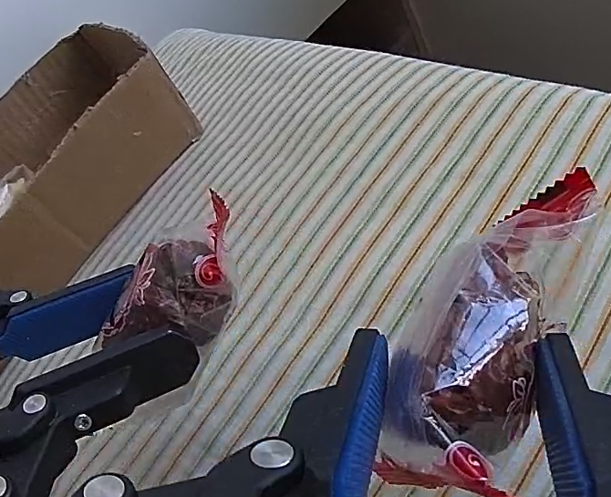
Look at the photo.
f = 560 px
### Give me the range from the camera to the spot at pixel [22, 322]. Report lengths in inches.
6.7 inches

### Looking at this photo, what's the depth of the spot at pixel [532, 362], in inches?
4.0 inches

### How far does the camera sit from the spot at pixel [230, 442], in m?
0.203 metres

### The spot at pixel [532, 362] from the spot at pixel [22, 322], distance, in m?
0.155 metres

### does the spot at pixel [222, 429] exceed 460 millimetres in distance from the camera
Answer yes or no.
No

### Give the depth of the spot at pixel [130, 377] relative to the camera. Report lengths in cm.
14.2 centimetres

